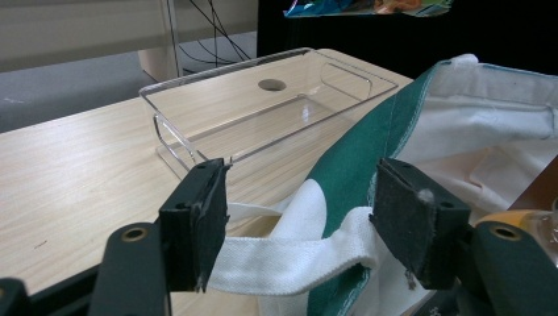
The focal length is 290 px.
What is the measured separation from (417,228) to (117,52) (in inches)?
65.05

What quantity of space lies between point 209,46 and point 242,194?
1.931m

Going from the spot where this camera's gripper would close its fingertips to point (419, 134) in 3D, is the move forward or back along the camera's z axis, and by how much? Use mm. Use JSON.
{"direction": "forward", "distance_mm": 116}

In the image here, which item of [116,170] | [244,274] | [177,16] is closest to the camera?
[244,274]

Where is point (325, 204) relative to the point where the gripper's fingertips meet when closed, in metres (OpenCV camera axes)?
(0.018, 0.020, 0.053)

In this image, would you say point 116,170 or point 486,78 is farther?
point 116,170

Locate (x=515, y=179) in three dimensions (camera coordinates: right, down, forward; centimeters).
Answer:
(21.5, 2.0, 25.8)

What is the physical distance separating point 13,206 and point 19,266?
0.240 feet

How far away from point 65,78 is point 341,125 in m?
2.121

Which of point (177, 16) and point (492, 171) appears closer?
point (492, 171)

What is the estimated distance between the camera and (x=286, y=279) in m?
0.104

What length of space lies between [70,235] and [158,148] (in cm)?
13.1

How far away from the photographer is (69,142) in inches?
13.29

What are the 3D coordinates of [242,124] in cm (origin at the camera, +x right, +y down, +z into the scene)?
(-5.0, -4.7, 39.6)

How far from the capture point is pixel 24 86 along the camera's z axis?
67.86 inches

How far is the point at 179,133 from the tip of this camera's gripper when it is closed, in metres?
0.162

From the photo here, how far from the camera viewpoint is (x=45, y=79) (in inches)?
71.41

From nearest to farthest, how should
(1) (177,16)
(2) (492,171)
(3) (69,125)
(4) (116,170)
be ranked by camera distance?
(2) (492,171) → (4) (116,170) → (3) (69,125) → (1) (177,16)

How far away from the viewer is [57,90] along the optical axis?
1.723m

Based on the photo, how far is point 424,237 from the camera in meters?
0.071

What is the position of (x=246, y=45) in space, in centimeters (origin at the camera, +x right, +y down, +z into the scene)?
(-22.6, -79.2, 200.4)

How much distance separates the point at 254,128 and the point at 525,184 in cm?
29.6

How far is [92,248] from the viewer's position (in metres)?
0.234

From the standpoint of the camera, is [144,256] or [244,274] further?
[244,274]

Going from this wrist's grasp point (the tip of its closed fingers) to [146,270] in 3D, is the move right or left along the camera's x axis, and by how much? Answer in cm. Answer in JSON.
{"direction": "left", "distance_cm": 3.5}

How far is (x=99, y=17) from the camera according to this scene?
126.9cm

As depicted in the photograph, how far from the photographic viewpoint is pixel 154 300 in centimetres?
4.8
